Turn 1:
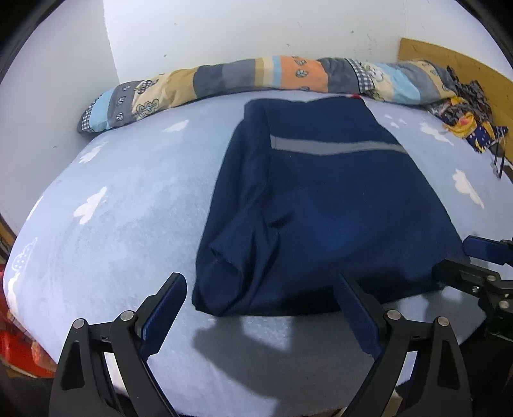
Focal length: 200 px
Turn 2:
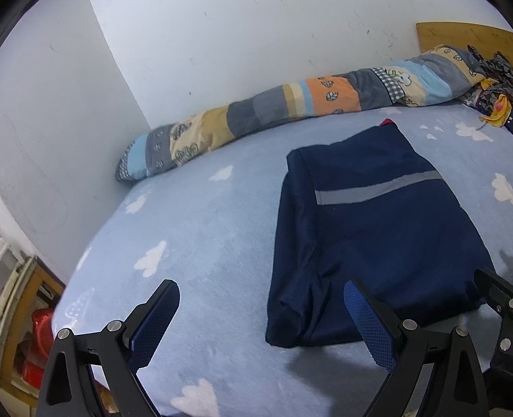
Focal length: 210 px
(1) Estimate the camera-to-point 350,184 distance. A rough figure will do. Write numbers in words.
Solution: Eleven inches.
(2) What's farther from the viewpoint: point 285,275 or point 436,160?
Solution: Point 436,160.
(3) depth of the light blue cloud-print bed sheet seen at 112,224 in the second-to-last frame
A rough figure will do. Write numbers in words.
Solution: Nine inches.
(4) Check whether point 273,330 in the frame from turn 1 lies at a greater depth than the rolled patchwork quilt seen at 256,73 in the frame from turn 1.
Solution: No.
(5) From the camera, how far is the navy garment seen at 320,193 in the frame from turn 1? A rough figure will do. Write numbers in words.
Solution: Seven inches.
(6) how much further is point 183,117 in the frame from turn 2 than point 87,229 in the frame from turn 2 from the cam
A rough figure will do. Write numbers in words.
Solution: Twenty-two inches.
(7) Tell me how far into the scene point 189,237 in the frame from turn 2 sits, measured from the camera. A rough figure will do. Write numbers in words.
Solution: Seventeen inches.
